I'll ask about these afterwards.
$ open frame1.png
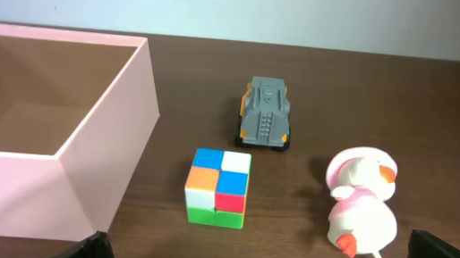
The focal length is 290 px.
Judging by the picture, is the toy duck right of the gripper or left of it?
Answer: Right.
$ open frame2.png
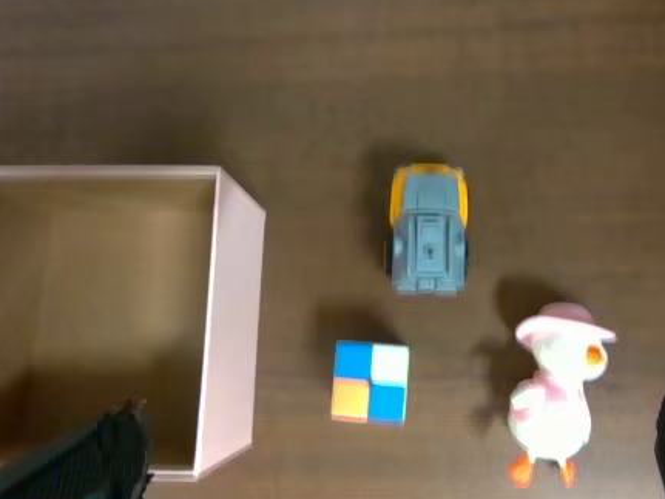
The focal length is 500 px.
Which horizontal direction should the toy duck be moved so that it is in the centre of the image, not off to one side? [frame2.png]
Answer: Left.
